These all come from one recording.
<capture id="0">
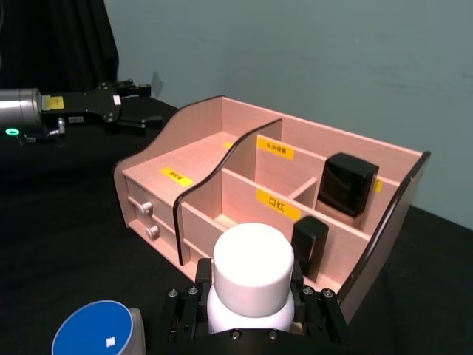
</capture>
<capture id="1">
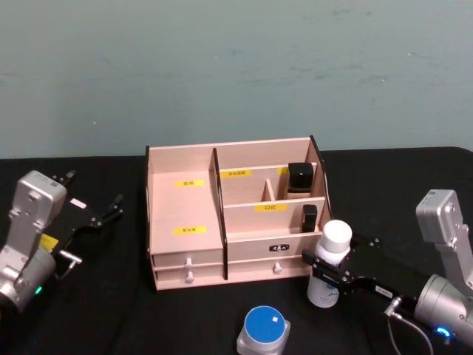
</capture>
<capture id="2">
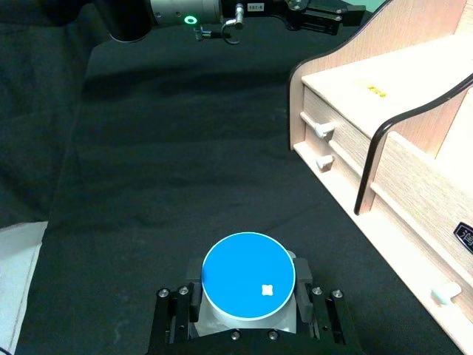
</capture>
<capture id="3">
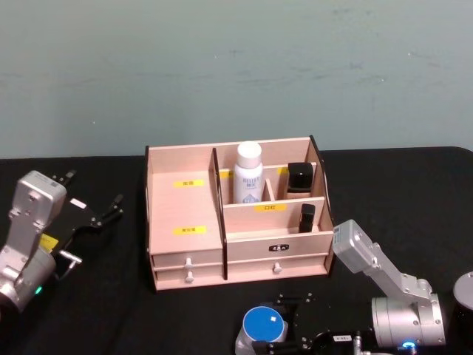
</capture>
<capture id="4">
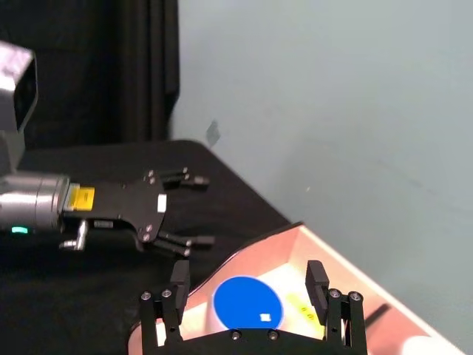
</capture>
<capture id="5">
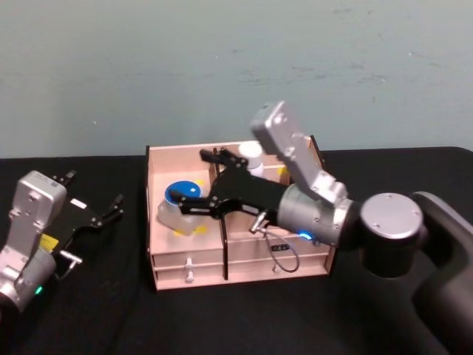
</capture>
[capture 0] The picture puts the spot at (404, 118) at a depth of 407 millimetres.
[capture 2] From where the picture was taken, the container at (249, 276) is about 148 millimetres away.
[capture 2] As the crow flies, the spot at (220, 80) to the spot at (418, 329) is 399 millimetres.
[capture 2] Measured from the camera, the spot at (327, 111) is 245 millimetres away.
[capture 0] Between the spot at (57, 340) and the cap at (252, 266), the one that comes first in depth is the cap at (252, 266).
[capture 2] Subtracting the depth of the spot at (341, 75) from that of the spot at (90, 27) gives 445 millimetres.
